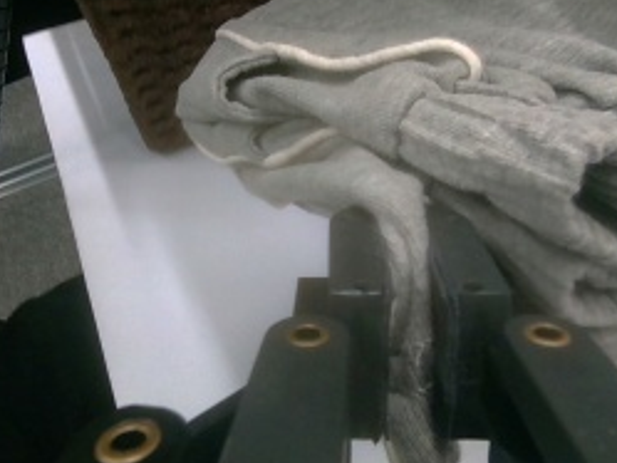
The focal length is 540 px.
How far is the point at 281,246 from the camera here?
0.982 feet

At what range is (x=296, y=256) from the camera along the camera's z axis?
29.4cm

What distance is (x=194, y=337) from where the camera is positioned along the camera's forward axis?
27.0 centimetres

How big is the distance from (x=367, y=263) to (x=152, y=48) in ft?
0.812

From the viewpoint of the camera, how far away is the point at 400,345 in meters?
0.091

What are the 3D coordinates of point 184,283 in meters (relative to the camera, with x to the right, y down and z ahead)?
(-0.065, 0.027, 0.291)

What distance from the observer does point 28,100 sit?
1.466 m

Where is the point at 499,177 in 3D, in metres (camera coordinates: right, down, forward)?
(0.034, -0.010, 0.094)

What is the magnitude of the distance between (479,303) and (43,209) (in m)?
1.325

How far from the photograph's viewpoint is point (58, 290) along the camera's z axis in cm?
40.6

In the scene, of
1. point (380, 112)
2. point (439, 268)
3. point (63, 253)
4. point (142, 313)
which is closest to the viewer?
point (439, 268)

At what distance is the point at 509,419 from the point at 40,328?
37.5cm

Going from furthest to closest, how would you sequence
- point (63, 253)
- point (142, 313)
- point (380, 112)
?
point (63, 253), point (142, 313), point (380, 112)

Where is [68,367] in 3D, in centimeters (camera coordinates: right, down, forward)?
(-15.5, 8.8, 35.8)

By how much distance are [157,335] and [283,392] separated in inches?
8.84

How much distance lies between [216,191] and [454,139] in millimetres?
244

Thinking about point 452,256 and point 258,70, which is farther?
point 258,70

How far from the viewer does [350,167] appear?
121 mm

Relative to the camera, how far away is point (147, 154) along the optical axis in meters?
0.357

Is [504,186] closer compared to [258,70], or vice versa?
[504,186]

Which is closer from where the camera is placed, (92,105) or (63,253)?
(92,105)

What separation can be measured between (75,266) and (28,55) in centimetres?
77.2

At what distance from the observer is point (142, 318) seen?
0.281m
